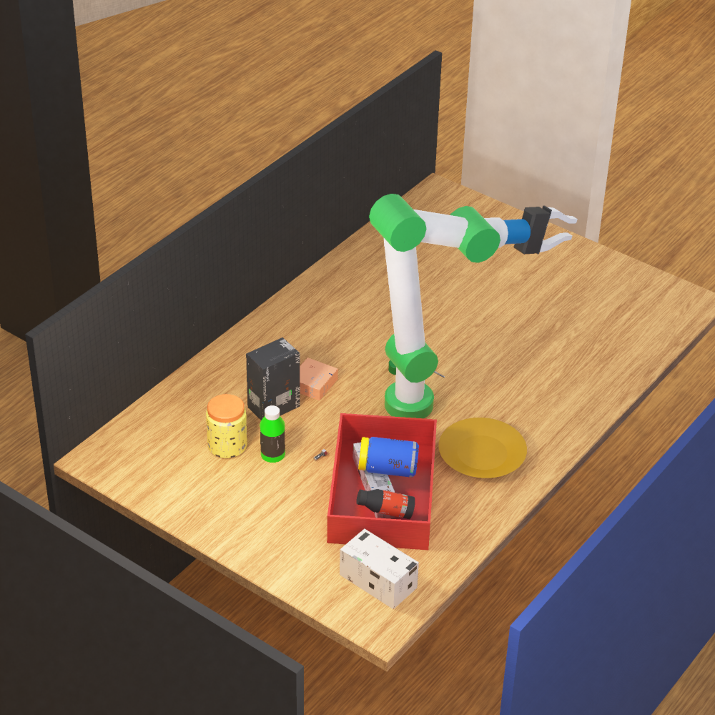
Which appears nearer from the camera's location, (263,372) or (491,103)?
(263,372)

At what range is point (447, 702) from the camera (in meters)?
3.83

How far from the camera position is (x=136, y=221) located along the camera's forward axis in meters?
5.22

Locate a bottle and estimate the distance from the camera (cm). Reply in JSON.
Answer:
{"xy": [272, 435], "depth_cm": 346.0}

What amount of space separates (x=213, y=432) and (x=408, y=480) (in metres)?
0.41

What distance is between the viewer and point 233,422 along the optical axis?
345.5 centimetres

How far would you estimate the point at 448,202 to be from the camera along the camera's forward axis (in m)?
4.24

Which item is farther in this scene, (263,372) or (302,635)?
(302,635)

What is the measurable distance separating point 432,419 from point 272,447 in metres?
0.33

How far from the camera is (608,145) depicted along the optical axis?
14.427 feet

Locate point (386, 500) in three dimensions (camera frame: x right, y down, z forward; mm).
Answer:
(56, 278, 3312)

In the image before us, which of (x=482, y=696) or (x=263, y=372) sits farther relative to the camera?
(x=482, y=696)

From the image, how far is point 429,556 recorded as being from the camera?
3315mm

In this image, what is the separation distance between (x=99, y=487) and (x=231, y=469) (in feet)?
0.88

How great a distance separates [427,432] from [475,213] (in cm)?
47.6

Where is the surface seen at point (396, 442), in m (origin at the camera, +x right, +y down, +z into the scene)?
(0.078, 0.170, 3.398)

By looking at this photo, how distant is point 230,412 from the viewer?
11.330 ft

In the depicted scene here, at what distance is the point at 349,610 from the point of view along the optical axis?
3.21 m
